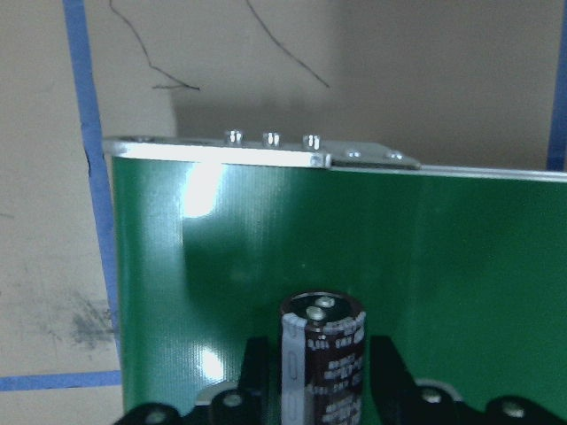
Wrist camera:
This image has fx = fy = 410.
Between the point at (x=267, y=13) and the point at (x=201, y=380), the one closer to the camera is the point at (x=201, y=380).
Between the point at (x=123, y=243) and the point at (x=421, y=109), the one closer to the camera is the point at (x=123, y=243).
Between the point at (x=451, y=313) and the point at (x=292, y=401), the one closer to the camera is the point at (x=292, y=401).
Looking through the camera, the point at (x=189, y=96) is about 20.7 cm away.
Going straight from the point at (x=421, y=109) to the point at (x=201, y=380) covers 16.5 cm.
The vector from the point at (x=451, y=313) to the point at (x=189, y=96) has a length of 15.8 cm.
